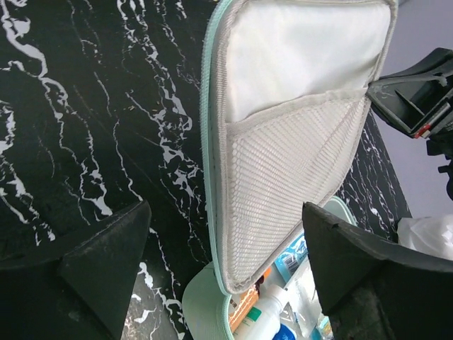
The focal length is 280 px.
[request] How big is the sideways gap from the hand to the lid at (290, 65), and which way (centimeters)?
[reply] right 4.1
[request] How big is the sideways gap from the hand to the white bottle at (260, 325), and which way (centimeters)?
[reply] right 3.8
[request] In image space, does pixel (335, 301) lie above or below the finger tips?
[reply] below
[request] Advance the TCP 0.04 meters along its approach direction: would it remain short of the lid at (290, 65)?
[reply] yes
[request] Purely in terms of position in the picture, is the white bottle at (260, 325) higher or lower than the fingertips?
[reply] lower
